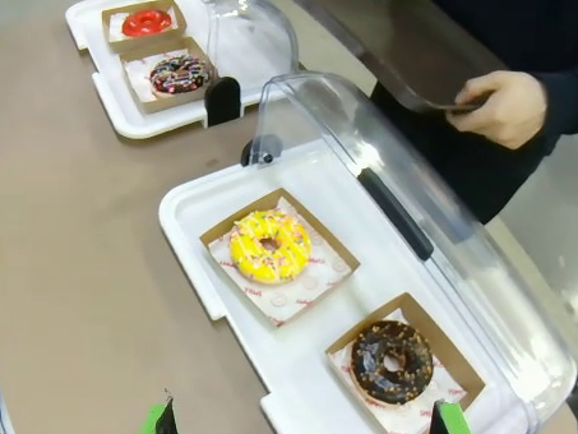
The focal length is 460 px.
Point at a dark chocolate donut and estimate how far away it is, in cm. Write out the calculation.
Position in the image: (388, 338)
Endpoints: (361, 332), (422, 392)
Size in pixels = sqrt((422 - 361)^2 + (392 - 332)^2) = 86 px
True size: about 9.2 cm
Distance from the camera = focal length * true size / size in pixels = 460 * 9.2 / 86 = 49.2 cm
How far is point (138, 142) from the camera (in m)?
0.610
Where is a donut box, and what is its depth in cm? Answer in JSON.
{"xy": [402, 425], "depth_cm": 47.7}
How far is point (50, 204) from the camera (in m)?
0.545
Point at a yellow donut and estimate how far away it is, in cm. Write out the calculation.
Position in the image: (269, 240)
Endpoints: (231, 251), (309, 242)
Size in pixels = sqrt((309 - 231)^2 + (251 - 242)^2) = 79 px
True size: about 9.2 cm
Distance from the camera = focal length * true size / size in pixels = 460 * 9.2 / 79 = 53.6 cm
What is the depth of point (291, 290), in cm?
52.8
